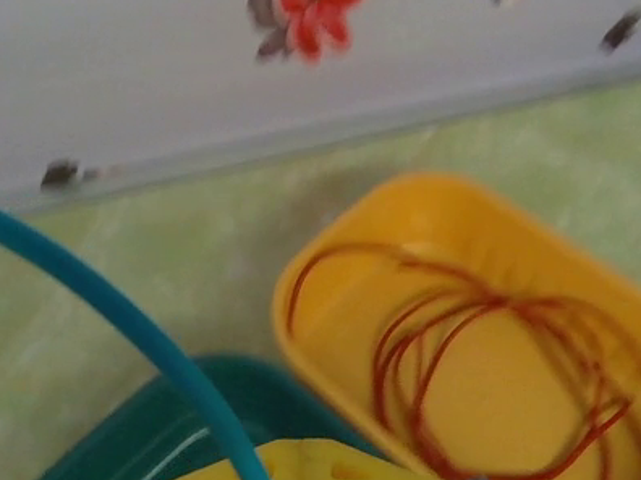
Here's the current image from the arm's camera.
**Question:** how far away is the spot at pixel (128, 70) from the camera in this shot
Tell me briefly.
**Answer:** The camera is separated from the spot at pixel (128, 70) by 0.426 m.

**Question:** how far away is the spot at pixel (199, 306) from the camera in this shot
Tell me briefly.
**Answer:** The camera is separated from the spot at pixel (199, 306) by 0.408 m.

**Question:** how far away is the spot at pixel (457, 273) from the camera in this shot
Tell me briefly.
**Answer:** The camera is separated from the spot at pixel (457, 273) by 0.416 m.

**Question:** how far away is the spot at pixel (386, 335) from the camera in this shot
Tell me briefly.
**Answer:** The camera is separated from the spot at pixel (386, 335) by 0.390 m.

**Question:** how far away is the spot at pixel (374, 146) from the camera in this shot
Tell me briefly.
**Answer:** The camera is separated from the spot at pixel (374, 146) by 0.496 m.

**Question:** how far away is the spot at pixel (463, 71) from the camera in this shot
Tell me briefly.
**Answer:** The camera is separated from the spot at pixel (463, 71) by 0.536 m.

